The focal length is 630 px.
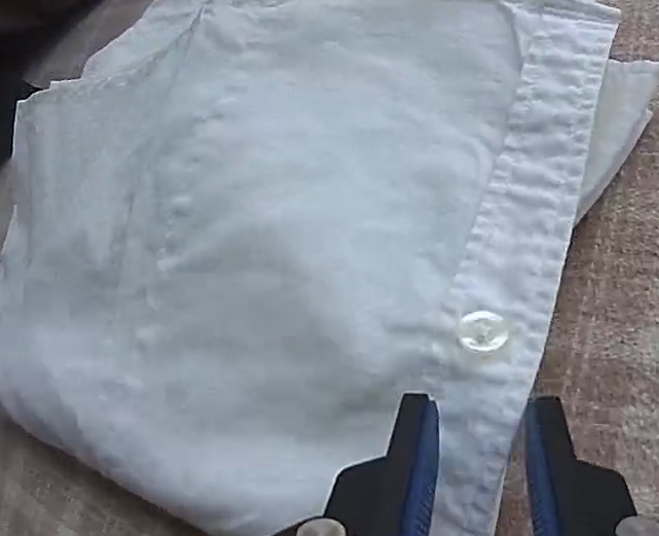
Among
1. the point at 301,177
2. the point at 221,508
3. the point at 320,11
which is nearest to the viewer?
the point at 221,508

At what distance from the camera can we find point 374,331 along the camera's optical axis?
148 mm

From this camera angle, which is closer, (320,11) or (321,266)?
(321,266)

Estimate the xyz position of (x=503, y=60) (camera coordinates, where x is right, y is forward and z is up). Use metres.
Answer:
(0.048, 0.170, 0.060)

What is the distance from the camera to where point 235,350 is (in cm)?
16.7

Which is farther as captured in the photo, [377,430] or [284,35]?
[284,35]

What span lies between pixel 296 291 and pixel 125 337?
2.56 inches

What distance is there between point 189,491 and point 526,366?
0.09 meters

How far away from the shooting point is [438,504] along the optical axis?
5.09 inches

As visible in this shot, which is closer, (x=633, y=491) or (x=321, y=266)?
(x=633, y=491)

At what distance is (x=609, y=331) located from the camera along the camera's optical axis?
0.14m

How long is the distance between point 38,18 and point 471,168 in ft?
1.29

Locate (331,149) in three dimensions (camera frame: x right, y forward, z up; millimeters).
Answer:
(0, 179, 34)

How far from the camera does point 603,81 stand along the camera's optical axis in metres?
0.16

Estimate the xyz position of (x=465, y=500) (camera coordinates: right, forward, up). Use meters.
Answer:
(0.027, 0.127, -0.050)

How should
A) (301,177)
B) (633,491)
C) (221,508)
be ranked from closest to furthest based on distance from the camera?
(633,491)
(221,508)
(301,177)

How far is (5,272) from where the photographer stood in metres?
0.25

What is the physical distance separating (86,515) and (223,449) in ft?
0.31

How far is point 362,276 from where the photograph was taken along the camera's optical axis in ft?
0.51

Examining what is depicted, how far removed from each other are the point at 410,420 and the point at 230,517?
2.68 inches

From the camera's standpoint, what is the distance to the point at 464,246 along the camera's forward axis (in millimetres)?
151

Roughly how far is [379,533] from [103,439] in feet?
0.41

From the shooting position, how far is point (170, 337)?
18.0 centimetres
